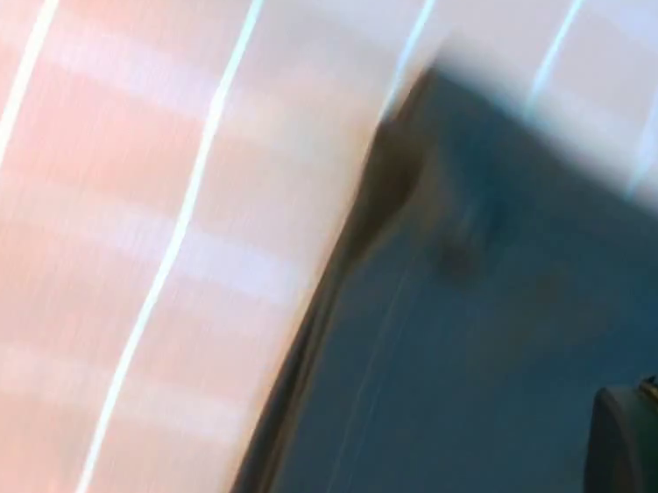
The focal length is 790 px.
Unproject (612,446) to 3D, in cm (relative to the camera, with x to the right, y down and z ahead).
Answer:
(3.8, 2.7, 10.5)

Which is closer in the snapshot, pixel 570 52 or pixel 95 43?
pixel 95 43

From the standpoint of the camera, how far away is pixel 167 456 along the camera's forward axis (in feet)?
0.703

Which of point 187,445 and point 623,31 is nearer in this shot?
point 187,445

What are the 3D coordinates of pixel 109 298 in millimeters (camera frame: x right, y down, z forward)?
(-57, 14, 209)

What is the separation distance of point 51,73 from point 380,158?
0.093 meters

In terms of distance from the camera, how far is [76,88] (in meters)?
0.204

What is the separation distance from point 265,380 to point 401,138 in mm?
82

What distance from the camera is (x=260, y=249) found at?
22.3 cm

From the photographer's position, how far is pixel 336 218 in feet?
0.758

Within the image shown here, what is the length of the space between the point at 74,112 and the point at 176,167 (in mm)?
29

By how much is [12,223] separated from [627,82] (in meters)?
0.199

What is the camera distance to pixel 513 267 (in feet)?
0.824

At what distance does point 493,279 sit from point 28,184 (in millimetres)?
138

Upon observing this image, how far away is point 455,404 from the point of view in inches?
9.36

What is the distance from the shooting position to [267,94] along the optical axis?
22.3 centimetres

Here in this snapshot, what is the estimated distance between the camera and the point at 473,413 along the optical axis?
0.240 m

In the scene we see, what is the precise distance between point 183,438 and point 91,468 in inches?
0.95

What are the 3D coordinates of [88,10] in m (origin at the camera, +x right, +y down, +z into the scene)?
(-0.061, -0.060, 0.203)

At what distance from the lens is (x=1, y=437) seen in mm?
200
